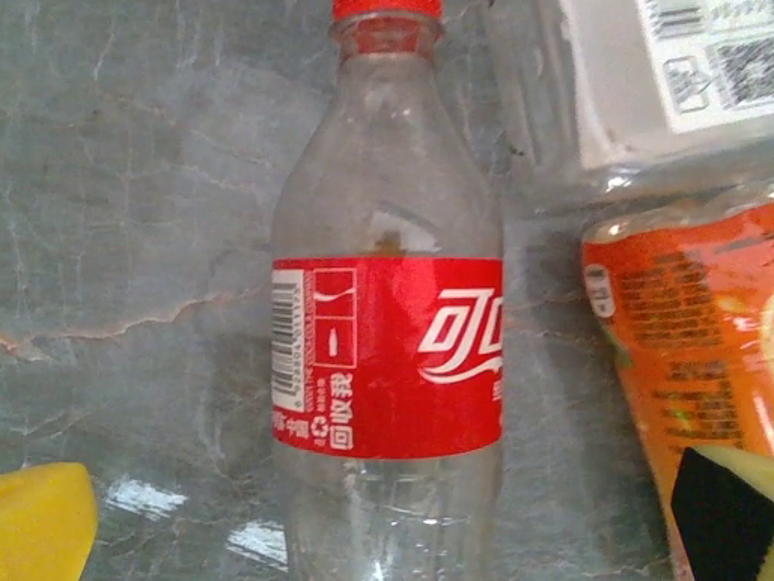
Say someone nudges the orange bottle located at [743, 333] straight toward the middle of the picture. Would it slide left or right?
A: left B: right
A

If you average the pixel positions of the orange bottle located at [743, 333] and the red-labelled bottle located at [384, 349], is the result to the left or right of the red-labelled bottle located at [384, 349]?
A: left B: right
B

